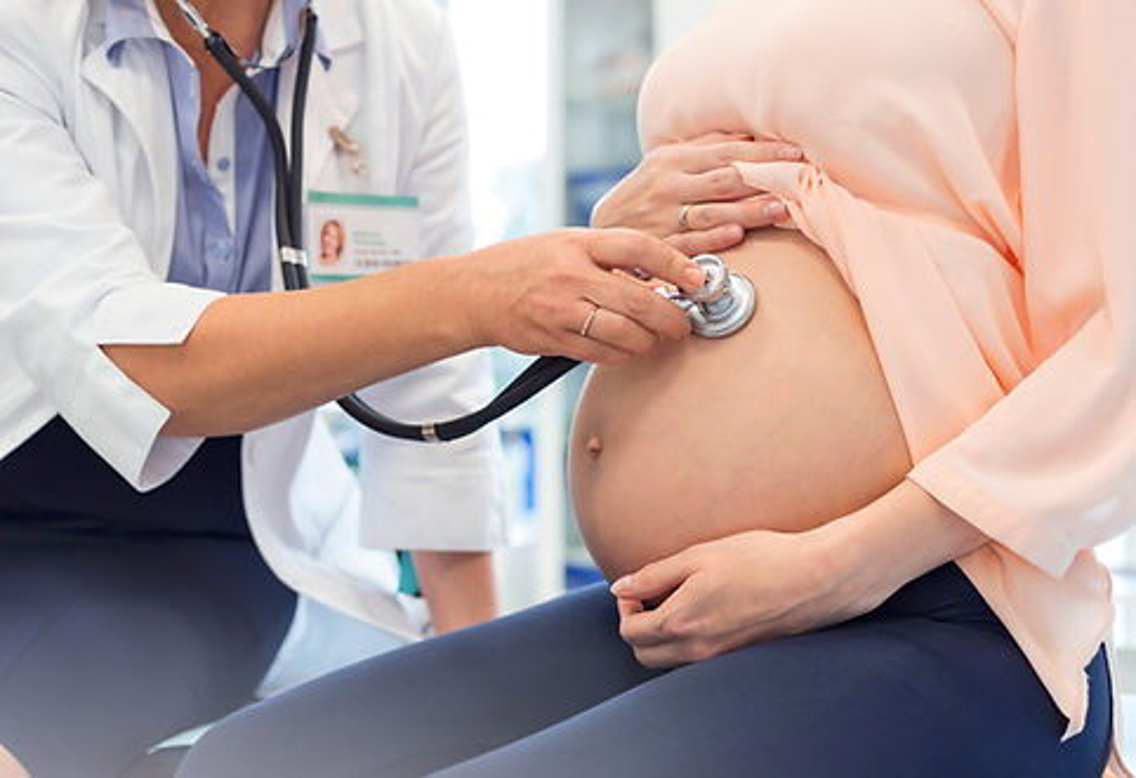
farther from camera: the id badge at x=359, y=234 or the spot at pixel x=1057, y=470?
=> the id badge at x=359, y=234
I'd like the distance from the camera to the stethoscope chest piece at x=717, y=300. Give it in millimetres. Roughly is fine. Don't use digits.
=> one thousand one hundred twenty-four millimetres
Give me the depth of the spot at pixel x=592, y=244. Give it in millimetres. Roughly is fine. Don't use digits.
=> one thousand one hundred nine millimetres
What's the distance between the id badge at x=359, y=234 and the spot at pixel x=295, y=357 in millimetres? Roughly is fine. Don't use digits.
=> three hundred seven millimetres
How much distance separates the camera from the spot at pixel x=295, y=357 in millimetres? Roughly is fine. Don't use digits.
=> one thousand one hundred eighty-six millimetres
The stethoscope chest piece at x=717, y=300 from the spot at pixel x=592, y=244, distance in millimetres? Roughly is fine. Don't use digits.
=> eighty-four millimetres
